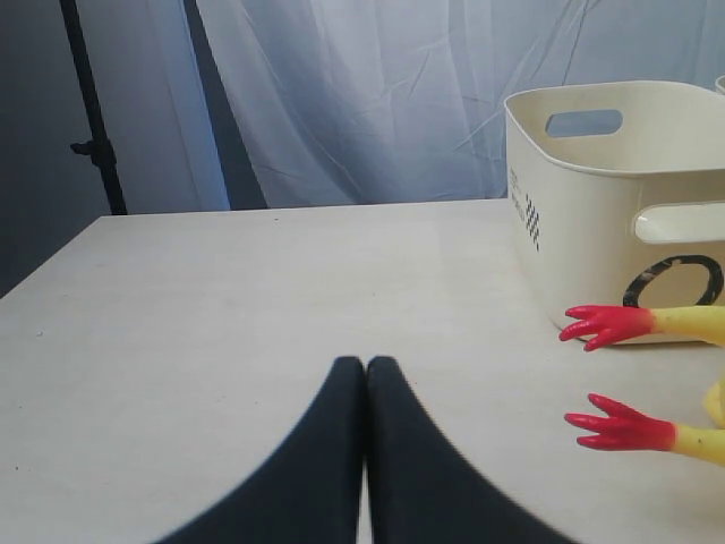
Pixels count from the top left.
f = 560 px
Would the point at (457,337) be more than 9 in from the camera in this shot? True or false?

True

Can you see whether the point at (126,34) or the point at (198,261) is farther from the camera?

The point at (126,34)

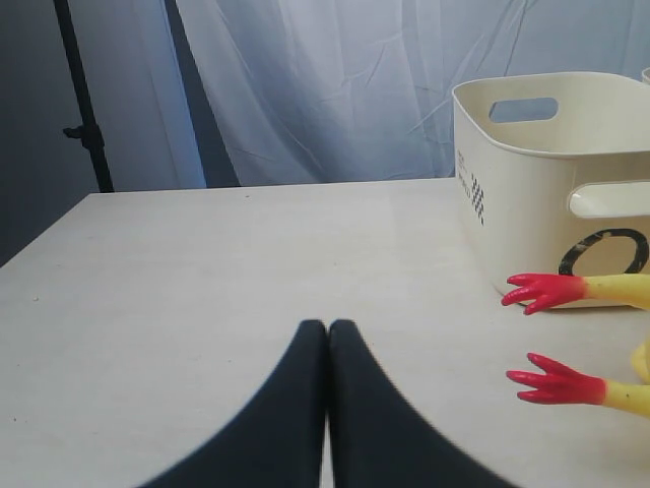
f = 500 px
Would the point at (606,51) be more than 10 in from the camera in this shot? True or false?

True

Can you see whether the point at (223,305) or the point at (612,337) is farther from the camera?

The point at (223,305)

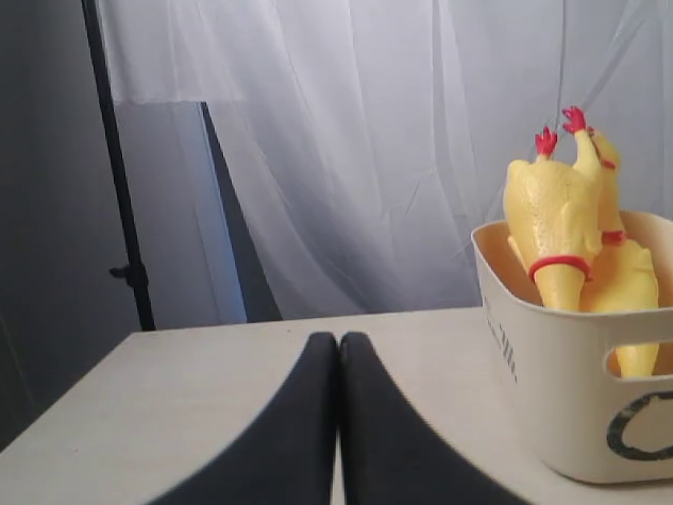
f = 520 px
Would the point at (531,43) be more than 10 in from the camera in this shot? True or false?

True

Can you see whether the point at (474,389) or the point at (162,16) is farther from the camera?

The point at (162,16)

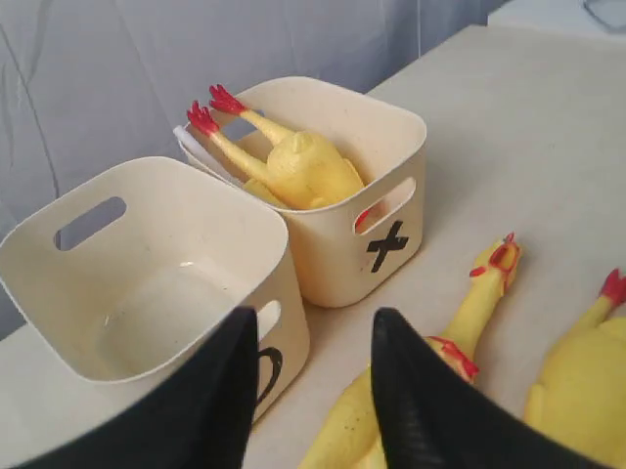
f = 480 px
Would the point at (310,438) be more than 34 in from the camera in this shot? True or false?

False

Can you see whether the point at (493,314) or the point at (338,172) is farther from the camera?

The point at (338,172)

